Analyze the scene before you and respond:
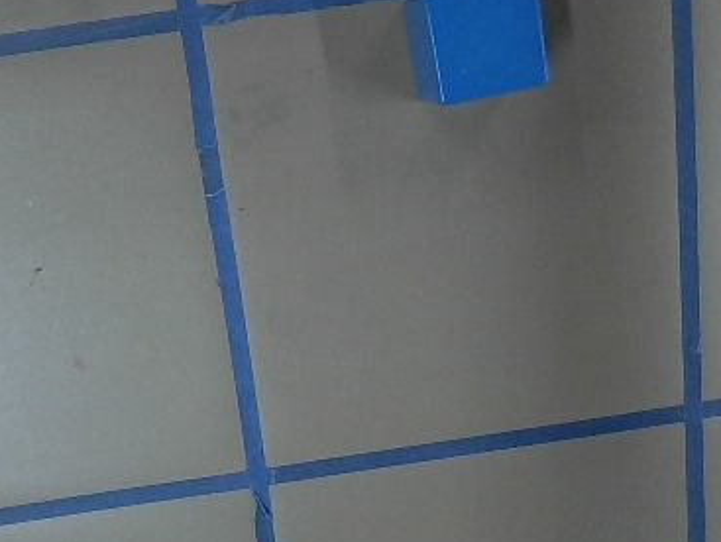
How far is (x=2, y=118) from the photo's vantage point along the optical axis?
0.430m

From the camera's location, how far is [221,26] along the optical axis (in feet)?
1.427

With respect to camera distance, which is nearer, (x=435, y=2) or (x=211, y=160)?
(x=435, y=2)

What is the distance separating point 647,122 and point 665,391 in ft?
0.480

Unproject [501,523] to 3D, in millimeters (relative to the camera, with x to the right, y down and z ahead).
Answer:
(78, 141, 514)

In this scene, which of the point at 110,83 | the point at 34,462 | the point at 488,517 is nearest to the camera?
the point at 110,83

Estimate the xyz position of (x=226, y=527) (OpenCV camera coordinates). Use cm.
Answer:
(-7.3, 14.0, 49.2)

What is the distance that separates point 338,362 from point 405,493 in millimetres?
86

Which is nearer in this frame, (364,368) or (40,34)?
(40,34)

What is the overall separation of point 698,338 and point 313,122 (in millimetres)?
238

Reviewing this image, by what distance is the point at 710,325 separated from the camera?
0.504 metres

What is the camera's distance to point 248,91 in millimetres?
443

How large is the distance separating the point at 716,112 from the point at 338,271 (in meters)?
0.206

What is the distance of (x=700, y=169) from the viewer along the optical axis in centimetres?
48.4

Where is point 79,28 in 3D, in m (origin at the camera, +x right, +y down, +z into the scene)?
(-0.133, -0.115, 0.426)

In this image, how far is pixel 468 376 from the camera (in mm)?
492

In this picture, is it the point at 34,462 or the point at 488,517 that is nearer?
the point at 34,462

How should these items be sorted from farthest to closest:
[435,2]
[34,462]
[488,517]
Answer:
[488,517] → [34,462] → [435,2]

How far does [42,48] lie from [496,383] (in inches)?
11.31

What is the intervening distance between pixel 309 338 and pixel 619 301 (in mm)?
165

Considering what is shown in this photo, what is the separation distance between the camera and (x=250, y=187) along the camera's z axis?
0.453m

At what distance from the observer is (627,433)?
512mm

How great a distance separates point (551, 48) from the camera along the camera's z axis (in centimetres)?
45.9
